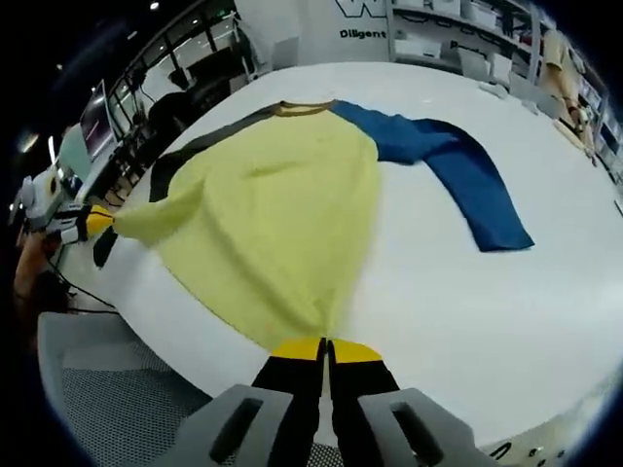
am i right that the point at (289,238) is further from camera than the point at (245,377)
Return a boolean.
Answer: true
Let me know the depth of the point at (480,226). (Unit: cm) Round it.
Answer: 17 centimeters
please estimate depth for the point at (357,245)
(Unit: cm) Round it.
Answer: 18 centimeters
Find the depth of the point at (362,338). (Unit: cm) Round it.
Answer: 14 centimeters
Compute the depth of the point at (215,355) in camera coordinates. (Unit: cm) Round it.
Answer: 14 centimeters
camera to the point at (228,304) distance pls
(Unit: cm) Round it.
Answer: 17 centimeters
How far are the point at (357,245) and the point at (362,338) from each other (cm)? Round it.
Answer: 8 centimeters
